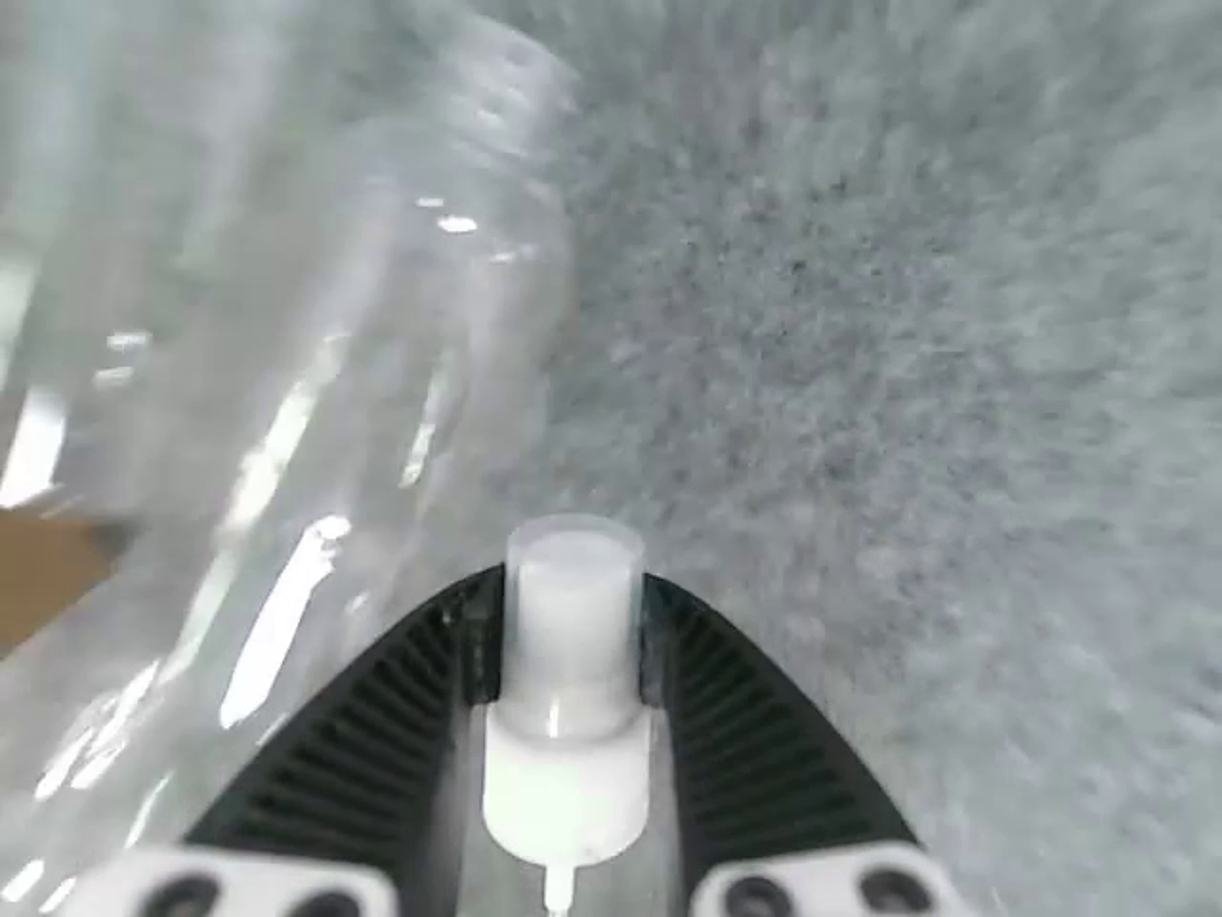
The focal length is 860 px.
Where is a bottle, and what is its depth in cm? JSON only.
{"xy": [384, 319], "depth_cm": 15.3}
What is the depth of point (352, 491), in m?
0.164
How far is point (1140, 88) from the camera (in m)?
0.140
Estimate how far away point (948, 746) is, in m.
0.181
